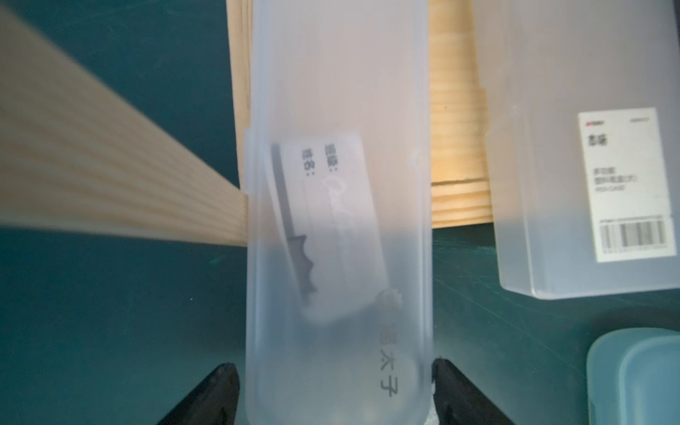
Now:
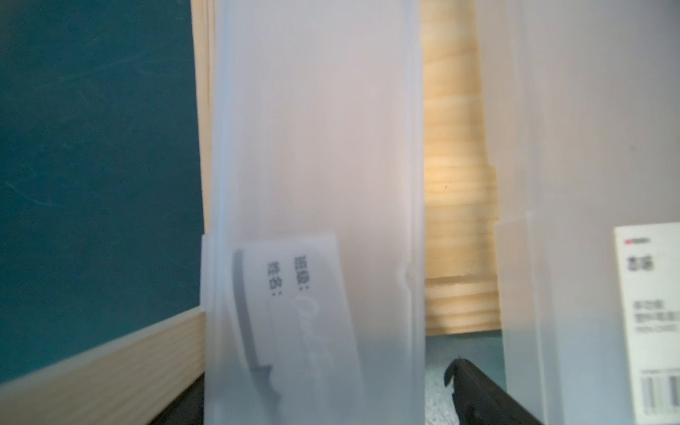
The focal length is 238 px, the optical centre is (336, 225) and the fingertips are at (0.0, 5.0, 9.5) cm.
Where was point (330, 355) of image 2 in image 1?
[355, 226]
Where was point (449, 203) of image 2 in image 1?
[448, 120]
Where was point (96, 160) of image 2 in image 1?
[126, 89]
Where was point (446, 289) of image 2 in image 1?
[448, 188]
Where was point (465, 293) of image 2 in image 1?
[463, 191]
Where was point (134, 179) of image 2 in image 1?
[164, 107]
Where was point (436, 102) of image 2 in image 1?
[437, 37]
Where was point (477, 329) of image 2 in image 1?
[474, 222]
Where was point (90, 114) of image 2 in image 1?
[120, 48]
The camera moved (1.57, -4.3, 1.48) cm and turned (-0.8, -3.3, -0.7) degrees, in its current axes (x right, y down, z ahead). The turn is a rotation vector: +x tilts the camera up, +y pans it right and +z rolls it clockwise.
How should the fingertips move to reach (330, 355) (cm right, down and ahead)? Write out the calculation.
In image 1: (355, 226)
Lens distortion: small
Corrected for the turn = (355, 226) rotated by (0.8, 3.3, 0.7) degrees = (369, 223)
Parallax in y = 223 - 355 = -132 px
Pixels from centre = 223 - 225 = -2 px
Depth = (focal length * move down - pixels from centre * move ahead) / parallax = (238 * (-4.3) - (-2) * 1.48) / (-132) = (-1023.4 - (-2.96)) / (-132) = -1020.44 / (-132) = 7.7 cm
Right of the camera: about -0.2 cm
Down from the camera: about 3.9 cm
From the fingertips = (right, down, depth) - fingertips = (-0.2, 3.9, 7.7) - (0.0, 5.0, 9.5) = (-0.2, -1.1, -1.8) cm
Between the fingers? no
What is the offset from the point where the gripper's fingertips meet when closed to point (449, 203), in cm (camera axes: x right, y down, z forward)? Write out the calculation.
In image 1: (448, 120)
Lens distortion: small, but non-square pixels can throw off triangulation
Depth by eye: about 10.8 cm
Right of the camera = (x - centre x) * depth / focal length = (449 - 336) * 10.8 / 238 = 5.1 cm
Down from the camera = (y - centre y) * depth / focal length = (203 - 225) * 10.8 / 238 = -1.0 cm
From the fingertips = (right, down, depth) - fingertips = (5.1, -1.0, 10.8) - (0.0, 5.0, 9.5) = (5.1, -6.0, 1.3) cm
Between the fingers? no
